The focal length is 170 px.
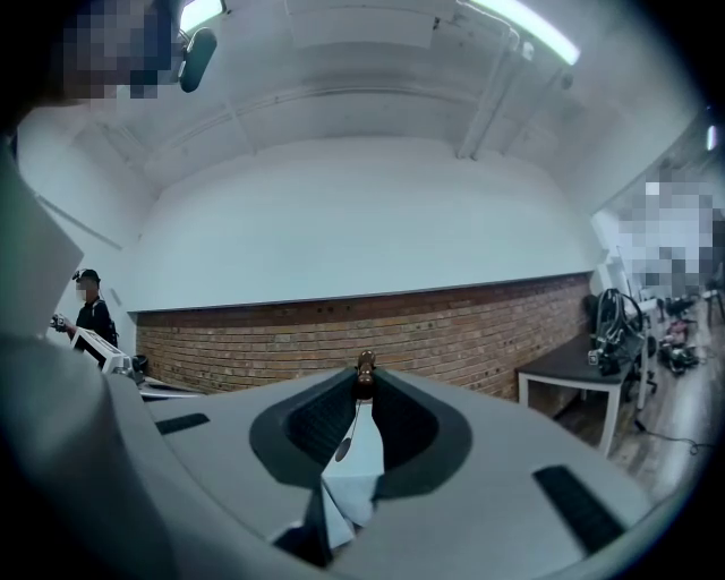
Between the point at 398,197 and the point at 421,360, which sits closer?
the point at 421,360

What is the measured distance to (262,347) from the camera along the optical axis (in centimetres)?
103.2

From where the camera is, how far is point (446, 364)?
100.5cm

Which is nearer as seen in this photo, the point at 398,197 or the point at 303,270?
the point at 303,270

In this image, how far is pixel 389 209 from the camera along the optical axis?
1.157 metres

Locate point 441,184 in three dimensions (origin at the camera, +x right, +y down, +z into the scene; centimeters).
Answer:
(66.1, -87.5, 124.4)

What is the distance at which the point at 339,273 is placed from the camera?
1.026m

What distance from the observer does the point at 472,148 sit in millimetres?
1265

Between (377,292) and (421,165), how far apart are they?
1.247 m

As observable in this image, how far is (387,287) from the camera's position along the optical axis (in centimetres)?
100.4

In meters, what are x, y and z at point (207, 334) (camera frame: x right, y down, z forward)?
(-1.218, 0.373, 1.042)

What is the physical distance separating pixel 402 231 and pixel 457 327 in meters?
0.757

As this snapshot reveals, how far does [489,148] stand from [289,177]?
230.1 cm

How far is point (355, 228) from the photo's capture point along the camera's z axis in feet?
3.645

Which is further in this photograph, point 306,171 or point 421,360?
point 306,171

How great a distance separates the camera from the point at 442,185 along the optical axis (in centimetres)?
124.1

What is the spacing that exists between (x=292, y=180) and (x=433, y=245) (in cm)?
123.5

